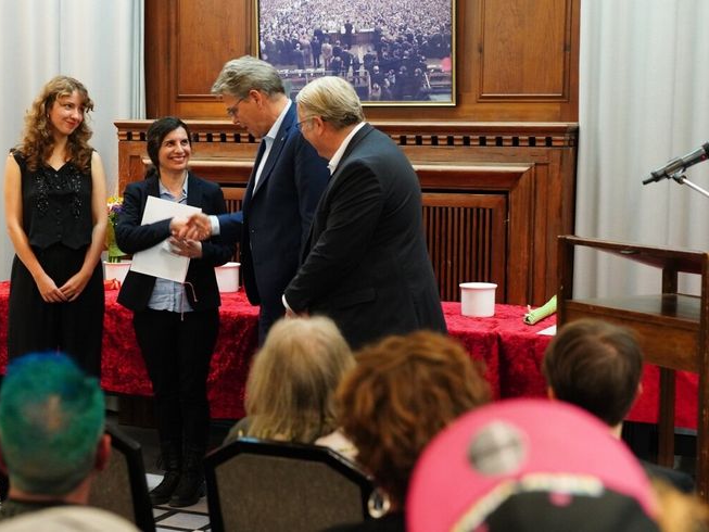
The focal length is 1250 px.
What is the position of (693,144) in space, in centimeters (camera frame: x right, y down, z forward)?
(133, -48, 503)

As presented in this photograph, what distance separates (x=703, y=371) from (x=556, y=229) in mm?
2089

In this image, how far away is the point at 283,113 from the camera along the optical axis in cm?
400

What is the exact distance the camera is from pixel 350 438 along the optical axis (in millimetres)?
1594

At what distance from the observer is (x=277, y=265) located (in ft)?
12.7

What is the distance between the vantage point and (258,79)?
3.93 metres

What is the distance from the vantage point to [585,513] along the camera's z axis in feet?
3.02

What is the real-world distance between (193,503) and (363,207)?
141cm

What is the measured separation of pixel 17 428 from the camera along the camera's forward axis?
4.94 feet

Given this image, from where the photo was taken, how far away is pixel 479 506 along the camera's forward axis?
90 cm

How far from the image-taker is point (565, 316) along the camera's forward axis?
3530mm

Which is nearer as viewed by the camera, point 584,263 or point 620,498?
point 620,498

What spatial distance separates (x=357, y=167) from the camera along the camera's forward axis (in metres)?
3.44

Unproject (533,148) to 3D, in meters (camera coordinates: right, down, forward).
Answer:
(0.73, -0.48, 5.19)

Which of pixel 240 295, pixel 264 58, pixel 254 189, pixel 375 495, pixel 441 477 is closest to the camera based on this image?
pixel 441 477

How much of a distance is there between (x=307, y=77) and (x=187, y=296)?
185 centimetres

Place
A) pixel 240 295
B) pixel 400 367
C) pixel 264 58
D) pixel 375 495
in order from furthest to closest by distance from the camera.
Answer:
pixel 264 58, pixel 240 295, pixel 375 495, pixel 400 367

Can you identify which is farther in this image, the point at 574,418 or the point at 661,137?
the point at 661,137

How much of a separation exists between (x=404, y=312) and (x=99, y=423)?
6.60 ft

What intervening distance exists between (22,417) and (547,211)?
3.87 metres

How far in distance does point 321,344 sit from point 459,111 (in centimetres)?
324

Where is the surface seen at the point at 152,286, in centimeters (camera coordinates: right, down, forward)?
(-68, 7, 422)

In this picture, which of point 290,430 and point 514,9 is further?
point 514,9
